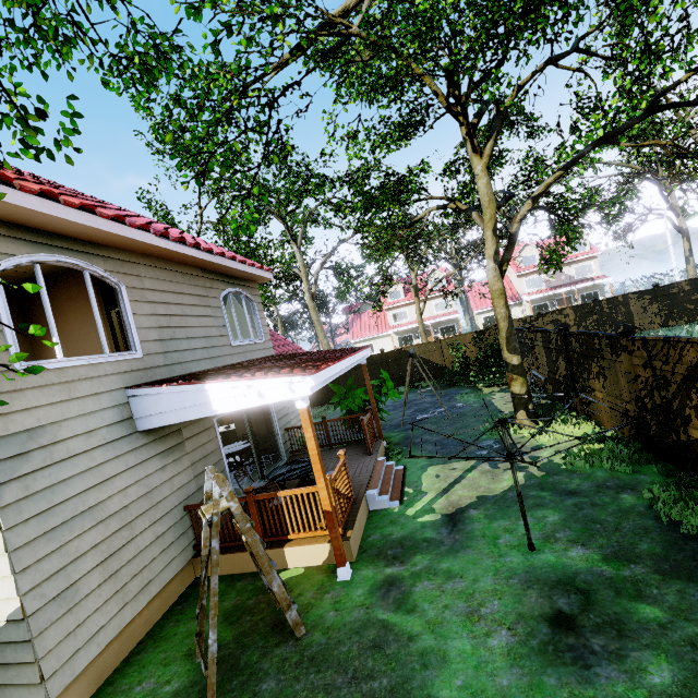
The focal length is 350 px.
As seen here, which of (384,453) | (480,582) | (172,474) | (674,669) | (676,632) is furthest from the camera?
(384,453)

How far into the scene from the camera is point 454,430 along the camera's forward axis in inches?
429

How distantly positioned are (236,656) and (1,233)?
6133 millimetres

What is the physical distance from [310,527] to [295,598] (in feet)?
4.15

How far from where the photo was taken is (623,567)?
14.1 ft

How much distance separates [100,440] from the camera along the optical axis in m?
5.14

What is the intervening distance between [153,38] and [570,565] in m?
10.9

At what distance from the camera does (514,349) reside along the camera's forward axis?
30.9 feet

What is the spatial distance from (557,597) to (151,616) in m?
5.71

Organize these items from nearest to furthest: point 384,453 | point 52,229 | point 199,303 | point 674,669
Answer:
1. point 674,669
2. point 52,229
3. point 199,303
4. point 384,453

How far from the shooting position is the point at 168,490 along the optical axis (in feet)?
20.1

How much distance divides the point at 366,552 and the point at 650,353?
594cm

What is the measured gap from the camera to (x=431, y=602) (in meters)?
4.47

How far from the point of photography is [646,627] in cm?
352

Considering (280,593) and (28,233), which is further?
(28,233)

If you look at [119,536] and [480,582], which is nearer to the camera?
[480,582]

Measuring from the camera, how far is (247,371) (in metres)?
6.39

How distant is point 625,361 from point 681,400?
1.31 metres

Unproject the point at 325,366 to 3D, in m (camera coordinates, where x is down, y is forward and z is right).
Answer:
(0.30, 5.80, -0.39)

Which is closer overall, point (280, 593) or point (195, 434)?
point (280, 593)

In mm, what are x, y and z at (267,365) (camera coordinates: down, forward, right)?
(350, 7234, -1684)

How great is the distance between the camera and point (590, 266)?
123 feet

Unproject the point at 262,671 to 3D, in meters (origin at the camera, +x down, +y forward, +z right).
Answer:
(3.76, 4.07, -1.01)
